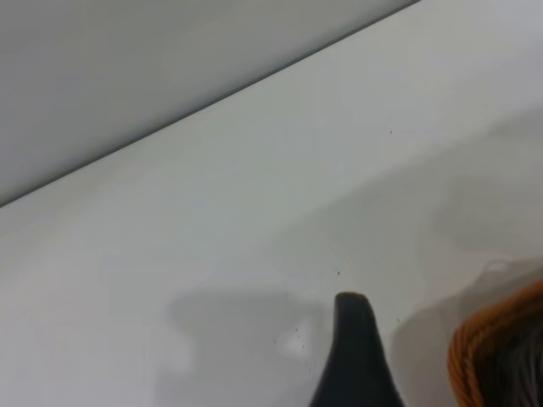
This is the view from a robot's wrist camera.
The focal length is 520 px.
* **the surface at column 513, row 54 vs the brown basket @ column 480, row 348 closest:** The brown basket @ column 480, row 348.
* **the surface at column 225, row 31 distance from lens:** 16.9 inches.
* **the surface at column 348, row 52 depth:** 19.0 inches.
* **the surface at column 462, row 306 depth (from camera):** 16.6 inches.
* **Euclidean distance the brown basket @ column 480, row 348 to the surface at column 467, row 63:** 10.1 inches.
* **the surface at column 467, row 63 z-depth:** 18.9 inches.
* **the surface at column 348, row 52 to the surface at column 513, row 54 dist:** 6.0 inches.
